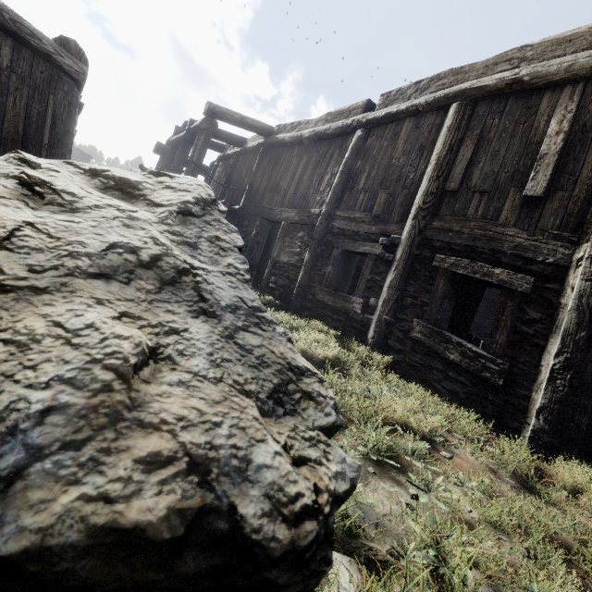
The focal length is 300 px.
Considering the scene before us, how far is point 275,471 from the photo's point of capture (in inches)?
27.9

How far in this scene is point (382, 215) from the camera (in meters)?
6.01

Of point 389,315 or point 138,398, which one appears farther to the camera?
point 389,315

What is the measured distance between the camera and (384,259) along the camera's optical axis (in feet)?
18.3

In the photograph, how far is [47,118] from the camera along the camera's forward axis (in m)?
4.89

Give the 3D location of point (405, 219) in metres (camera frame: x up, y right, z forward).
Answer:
(1.44, 2.07, 5.58)

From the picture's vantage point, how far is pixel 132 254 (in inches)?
44.0

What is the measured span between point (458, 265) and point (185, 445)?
4770 millimetres

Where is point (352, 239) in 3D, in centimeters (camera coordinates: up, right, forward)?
(123, 123, 642)

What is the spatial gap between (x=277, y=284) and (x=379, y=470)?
6.16 metres

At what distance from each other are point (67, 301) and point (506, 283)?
4675 mm

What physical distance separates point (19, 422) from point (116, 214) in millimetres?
1065

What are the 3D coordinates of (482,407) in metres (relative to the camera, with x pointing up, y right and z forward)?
(-1.48, 2.47, 3.92)

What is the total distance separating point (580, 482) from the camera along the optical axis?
103 inches

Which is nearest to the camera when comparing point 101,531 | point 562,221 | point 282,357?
point 101,531

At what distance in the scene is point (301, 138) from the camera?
8961 mm

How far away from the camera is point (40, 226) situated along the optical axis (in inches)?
40.8

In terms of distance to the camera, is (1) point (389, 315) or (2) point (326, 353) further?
(1) point (389, 315)

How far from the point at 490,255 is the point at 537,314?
3.35ft

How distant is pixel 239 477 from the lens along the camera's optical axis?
2.20 feet

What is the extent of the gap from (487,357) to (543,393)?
0.69 metres

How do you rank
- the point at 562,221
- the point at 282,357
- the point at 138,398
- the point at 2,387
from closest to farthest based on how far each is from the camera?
1. the point at 2,387
2. the point at 138,398
3. the point at 282,357
4. the point at 562,221
